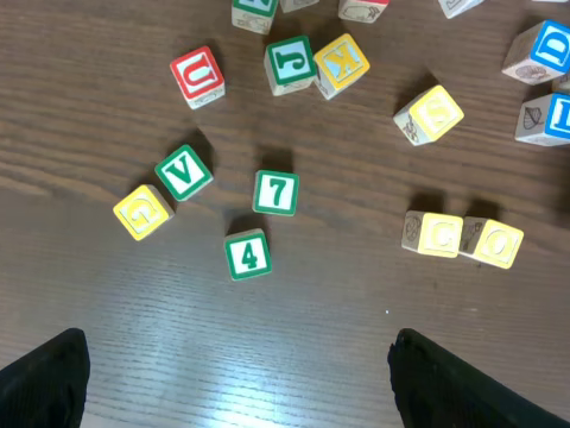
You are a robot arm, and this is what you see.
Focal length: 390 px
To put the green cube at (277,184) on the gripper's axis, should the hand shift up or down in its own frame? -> down
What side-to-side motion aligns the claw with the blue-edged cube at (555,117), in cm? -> right: 22.9 cm
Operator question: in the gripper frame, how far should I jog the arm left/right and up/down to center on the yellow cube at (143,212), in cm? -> left: 6.7 cm, down: 4.8 cm
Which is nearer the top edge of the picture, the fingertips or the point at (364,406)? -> the fingertips
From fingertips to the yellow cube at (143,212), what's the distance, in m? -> approx. 0.196 m
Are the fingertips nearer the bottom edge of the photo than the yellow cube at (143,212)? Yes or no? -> yes
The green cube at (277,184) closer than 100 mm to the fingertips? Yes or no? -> no
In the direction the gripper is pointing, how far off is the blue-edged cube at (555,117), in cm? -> approx. 20.7 cm
